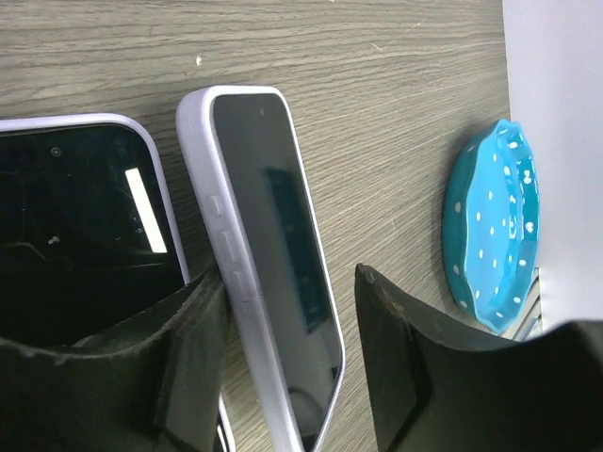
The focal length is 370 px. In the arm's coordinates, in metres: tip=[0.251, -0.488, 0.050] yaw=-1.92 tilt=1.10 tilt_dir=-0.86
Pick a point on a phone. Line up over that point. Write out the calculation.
Phone: pixel (237, 138)
Spot straight below the gripper: (293, 273)
Error right in the image ≈ -0.031 m
Error up in the image ≈ 0.048 m
Image right, in the arm's axes = (cos(yaw), sin(yaw)) = (cos(-1.92), sin(-1.92)) = (-0.342, -0.940)
Image up, in the arm's axes = (-sin(yaw), cos(yaw)) = (0.940, -0.342)
Move = error right × image right + error up × image up = -0.031 × (-0.342, -0.940) + 0.048 × (0.940, -0.342) = (0.056, 0.013) m
New position = tip + move = (0.251, -0.488) + (0.056, 0.013) = (0.307, -0.475) m
Length of the move = √(0.056² + 0.013²) = 0.057 m
Lined up already (within 0.02 m)? 0.057 ≥ 0.02, so no
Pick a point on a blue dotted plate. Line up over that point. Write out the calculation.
Blue dotted plate: pixel (493, 204)
Spot straight below the gripper: (293, 273)
Error right in the image ≈ 0.276 m
Error up in the image ≈ 0.045 m
Image right, in the arm's axes = (cos(yaw), sin(yaw)) = (cos(-1.92), sin(-1.92)) = (-0.342, -0.940)
Image up, in the arm's axes = (-sin(yaw), cos(yaw)) = (0.940, -0.342)
Move = error right × image right + error up × image up = 0.276 × (-0.342, -0.940) + 0.045 × (0.940, -0.342) = (-0.052, -0.275) m
New position = tip + move = (0.251, -0.488) + (-0.052, -0.275) = (0.199, -0.763) m
Length of the move = √((-0.052)² + (-0.275)²) = 0.280 m
Lined up already (within 0.02 m)? 0.280 ≥ 0.02, so no
